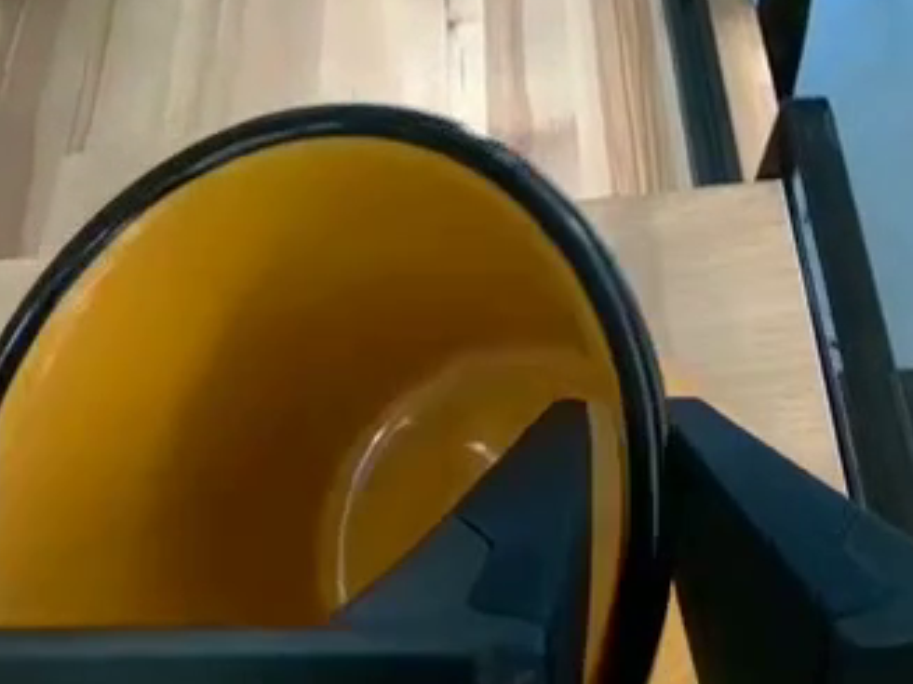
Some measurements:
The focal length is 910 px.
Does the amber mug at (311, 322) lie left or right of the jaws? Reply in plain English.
The amber mug at (311, 322) is positioned to the gripper's left.
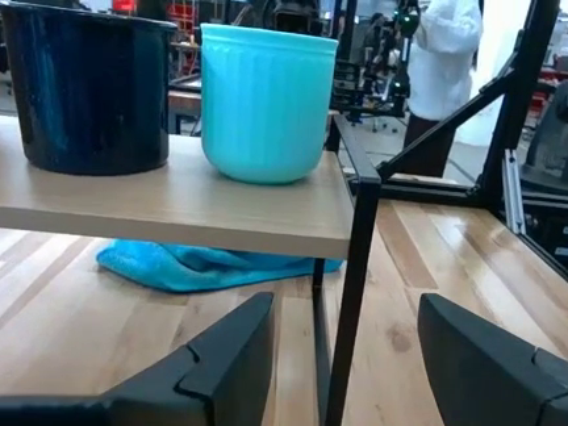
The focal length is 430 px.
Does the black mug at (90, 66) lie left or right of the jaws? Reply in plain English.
The black mug at (90, 66) is positioned to the gripper's left.
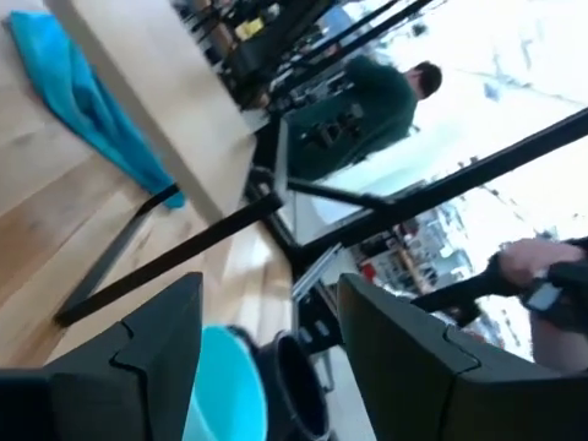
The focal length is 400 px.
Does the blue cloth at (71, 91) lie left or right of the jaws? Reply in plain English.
The blue cloth at (71, 91) is positioned to the gripper's left.
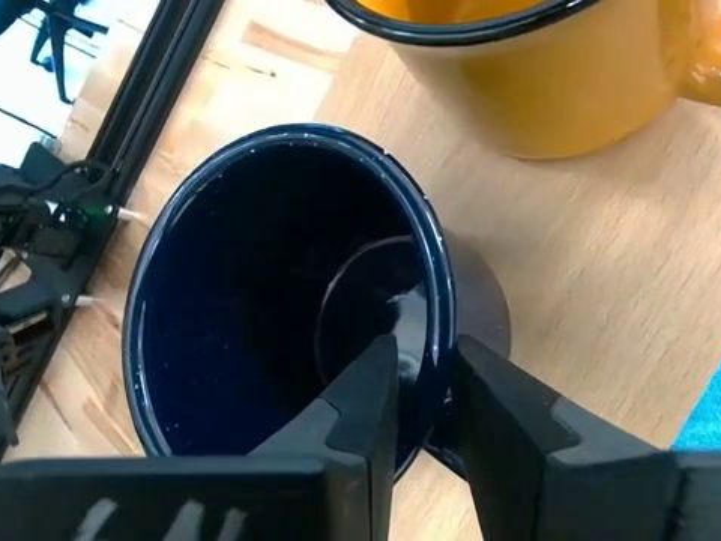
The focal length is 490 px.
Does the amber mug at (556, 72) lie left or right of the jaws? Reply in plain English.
The amber mug at (556, 72) is positioned to the gripper's right.
